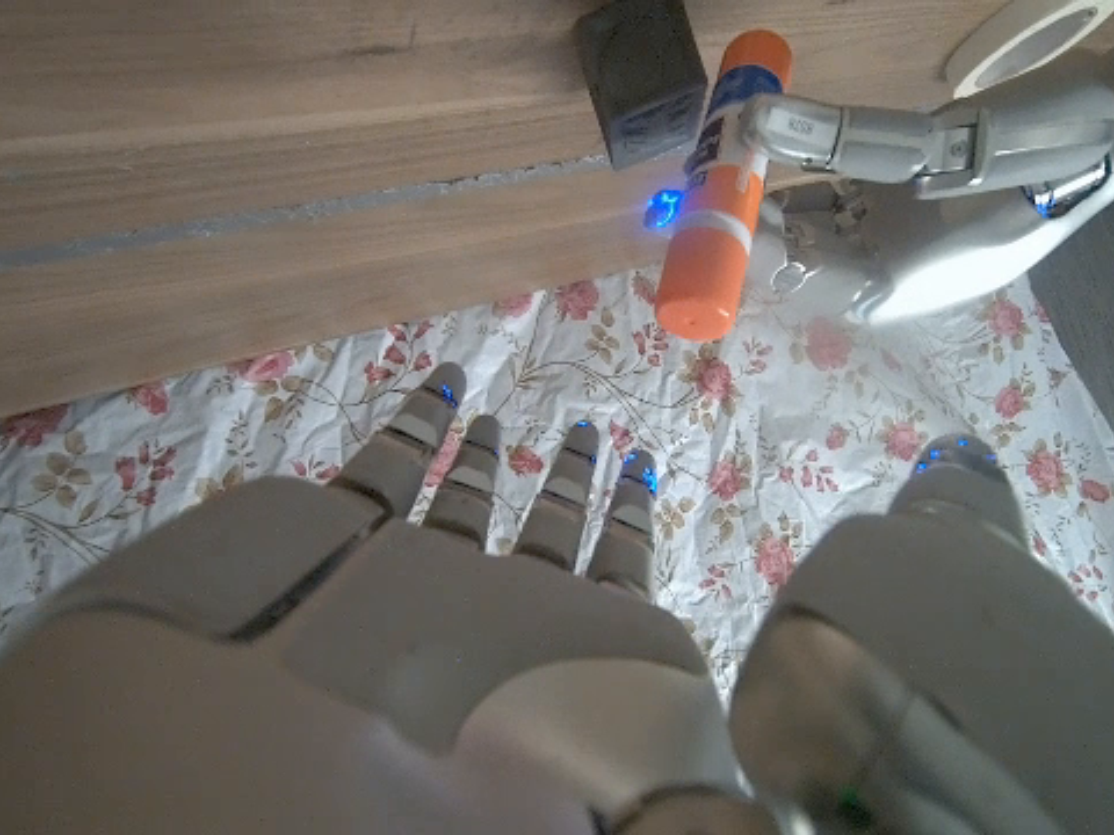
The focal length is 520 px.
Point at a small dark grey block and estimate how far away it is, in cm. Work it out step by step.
Pixel: (637, 45)
Opposite edges: (590, 93), (698, 60)
Span in the image = √((698 − 590)² + (93 − 60)²) = 113 px
Actual span ≈ 5.7 cm
Distance = focal length × actual span / span in the image = 520 × 5.7 / 113 = 26.2 cm
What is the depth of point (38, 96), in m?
0.212
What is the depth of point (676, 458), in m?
0.674
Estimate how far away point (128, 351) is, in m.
0.438
